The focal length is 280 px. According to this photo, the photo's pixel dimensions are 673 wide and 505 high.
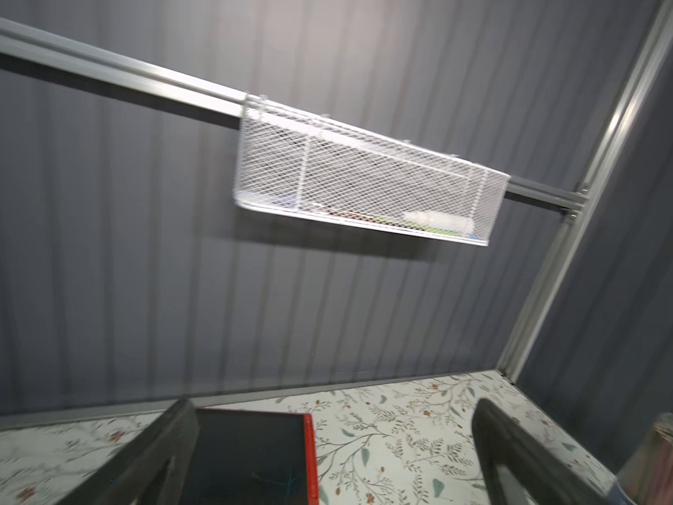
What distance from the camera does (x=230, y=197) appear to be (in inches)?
16.62

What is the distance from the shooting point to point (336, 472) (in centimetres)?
43.0

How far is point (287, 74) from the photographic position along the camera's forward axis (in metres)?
0.39

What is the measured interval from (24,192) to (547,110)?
854 mm

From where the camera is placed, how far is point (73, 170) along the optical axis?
346mm

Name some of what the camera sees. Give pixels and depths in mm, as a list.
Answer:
- back red tablet (251,454): 420 mm

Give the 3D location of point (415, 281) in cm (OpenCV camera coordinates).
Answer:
(16.7, 5.8, 60.6)

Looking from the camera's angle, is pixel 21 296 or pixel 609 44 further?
pixel 609 44

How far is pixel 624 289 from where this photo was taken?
1.992 ft

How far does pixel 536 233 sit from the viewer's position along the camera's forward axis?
26.95 inches

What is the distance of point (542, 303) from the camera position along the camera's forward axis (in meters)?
0.74

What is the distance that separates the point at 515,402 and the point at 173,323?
751 millimetres

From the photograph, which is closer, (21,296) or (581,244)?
(21,296)

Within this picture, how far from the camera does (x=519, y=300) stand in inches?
29.61

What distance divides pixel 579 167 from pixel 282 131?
70.1 cm

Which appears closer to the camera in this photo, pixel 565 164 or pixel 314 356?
pixel 314 356

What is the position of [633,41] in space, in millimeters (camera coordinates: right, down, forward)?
(608, -404, 589)

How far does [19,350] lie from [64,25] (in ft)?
1.32
